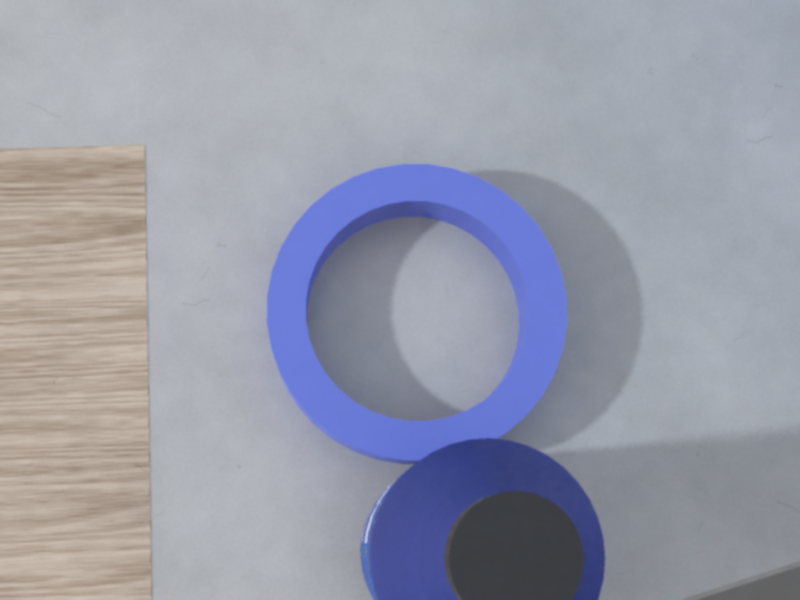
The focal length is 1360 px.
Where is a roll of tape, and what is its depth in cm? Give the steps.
Position in the image: (450, 207)
Opposite edges: (273, 353), (558, 266)
Span in pixels = √((558 − 273)² + (353 − 266)²) = 298 px
Actual span ≈ 10.2 cm
Distance = focal length × actual span / span in pixels = 1360 × 10.2 / 298 = 46.6 cm
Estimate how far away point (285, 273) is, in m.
0.463
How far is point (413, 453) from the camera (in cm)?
45.5
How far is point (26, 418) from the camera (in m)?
0.473
